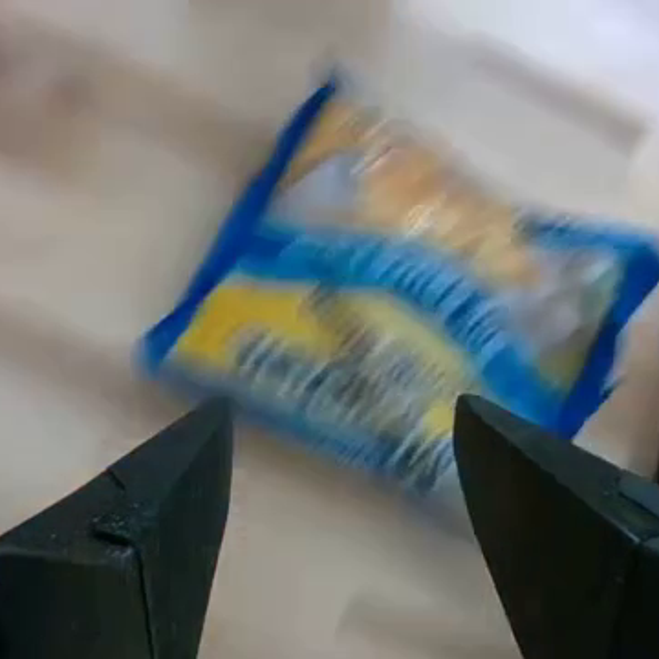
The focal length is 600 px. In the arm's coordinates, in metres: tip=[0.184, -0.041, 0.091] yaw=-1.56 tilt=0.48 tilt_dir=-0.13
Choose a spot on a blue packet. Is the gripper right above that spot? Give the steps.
Blue packet: at (409, 348)
Spot straight below the gripper: (313, 418)
Offset right in the image: about 0.029 m
Offset up in the image: about 0.022 m
Image right, in the arm's axes = (cos(yaw), sin(yaw)) = (cos(-1.56), sin(-1.56)) = (0.011, -1.000)
Image up, in the arm's axes = (-sin(yaw), cos(yaw)) = (1.000, 0.011)
Move = offset right * image right + offset up * image up = 0.029 * (0.011, -1.000) + 0.022 * (1.000, 0.011) = (0.022, -0.029) m
New position = tip + move = (0.184, -0.041) + (0.022, -0.029) = (0.206, -0.070) m
Distance to move = sqrt(0.022^2 + (-0.029)^2) = 0.036 m
Lined up (within 0.02 m)? 0.036 >= 0.02, so no
